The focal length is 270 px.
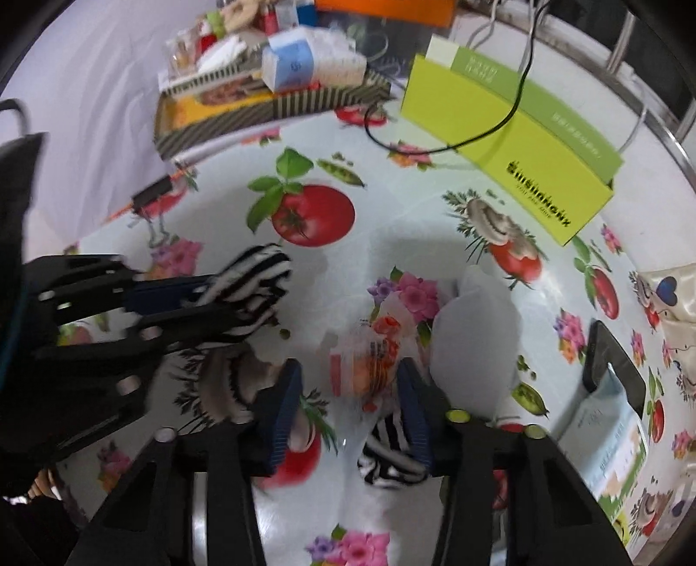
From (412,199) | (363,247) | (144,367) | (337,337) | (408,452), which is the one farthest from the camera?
(412,199)

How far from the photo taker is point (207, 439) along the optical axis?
67 millimetres

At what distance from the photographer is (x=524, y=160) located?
210 millimetres

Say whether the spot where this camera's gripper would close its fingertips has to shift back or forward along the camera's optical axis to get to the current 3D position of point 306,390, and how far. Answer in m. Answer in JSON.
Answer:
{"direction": "forward", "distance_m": 0.023}

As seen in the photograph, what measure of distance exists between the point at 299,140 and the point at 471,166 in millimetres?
197

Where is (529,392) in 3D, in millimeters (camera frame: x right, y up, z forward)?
(138, -73, 159)

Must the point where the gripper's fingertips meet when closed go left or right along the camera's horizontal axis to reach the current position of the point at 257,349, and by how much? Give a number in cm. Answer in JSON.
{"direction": "left", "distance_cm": 5.7}

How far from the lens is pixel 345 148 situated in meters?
0.25

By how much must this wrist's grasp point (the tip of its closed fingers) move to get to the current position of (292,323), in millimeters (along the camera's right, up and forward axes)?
(-36, 19, 39)

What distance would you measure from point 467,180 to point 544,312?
158 millimetres

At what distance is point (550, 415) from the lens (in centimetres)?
15.1

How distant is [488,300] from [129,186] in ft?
1.33

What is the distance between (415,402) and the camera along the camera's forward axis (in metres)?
0.09

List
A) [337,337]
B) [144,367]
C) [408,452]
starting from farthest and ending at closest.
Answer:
1. [337,337]
2. [408,452]
3. [144,367]

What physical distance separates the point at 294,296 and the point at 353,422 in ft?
0.29

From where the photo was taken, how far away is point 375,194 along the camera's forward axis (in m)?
0.22

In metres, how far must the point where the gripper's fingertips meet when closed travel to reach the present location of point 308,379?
0.04

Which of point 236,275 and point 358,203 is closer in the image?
point 236,275

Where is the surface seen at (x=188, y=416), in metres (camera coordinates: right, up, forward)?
(-0.101, -0.076, 0.135)

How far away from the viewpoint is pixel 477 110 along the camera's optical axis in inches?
8.34

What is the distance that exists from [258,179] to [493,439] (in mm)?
251

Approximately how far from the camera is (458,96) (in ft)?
0.71

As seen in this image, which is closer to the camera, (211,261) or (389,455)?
(389,455)

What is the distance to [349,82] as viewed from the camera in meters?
0.31

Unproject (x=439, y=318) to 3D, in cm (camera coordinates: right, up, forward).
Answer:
(5.4, -1.3, 14.9)

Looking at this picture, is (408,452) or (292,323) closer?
(408,452)

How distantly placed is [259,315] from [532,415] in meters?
0.20
